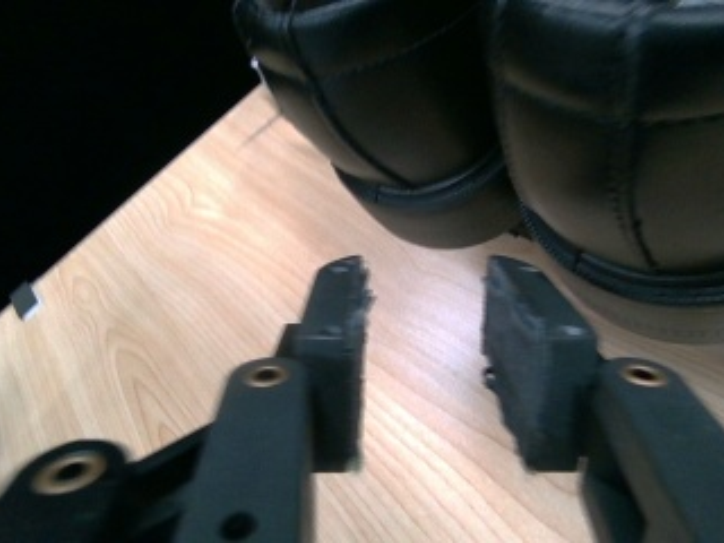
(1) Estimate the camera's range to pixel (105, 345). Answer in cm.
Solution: Approximately 38.6 cm.
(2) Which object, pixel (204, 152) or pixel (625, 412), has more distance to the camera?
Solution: Pixel (204, 152).
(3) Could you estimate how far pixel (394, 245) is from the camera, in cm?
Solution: Approximately 32.0 cm.
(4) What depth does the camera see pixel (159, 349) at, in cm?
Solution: Approximately 35.7 cm.
